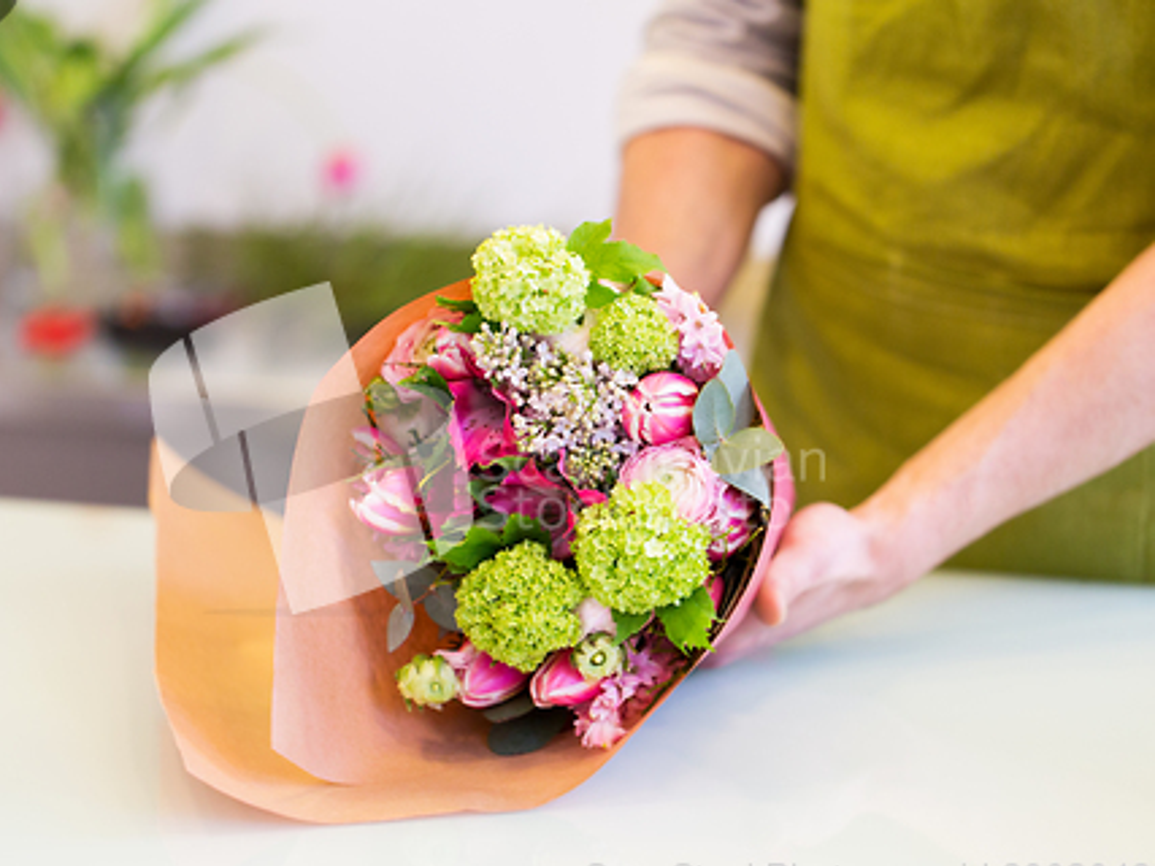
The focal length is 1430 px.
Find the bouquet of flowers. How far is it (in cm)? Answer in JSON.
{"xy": [455, 531], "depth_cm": 76.0}
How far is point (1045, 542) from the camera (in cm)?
110.6
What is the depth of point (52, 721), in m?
0.820
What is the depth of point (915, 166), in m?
1.112
